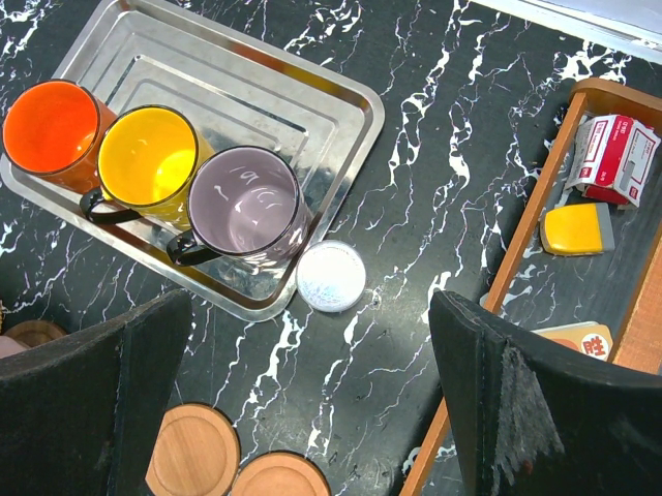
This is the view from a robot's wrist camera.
In a left-right flipped copy of this picture, which side would the red-orange cup be on relative to the red-and-white packet at (x=614, y=145), left or right?
Right.
A crop window is centered on the red-orange cup. To re-center it on the red-and-white packet at (x=614, y=145), which way should it slide, left or right?
Right.
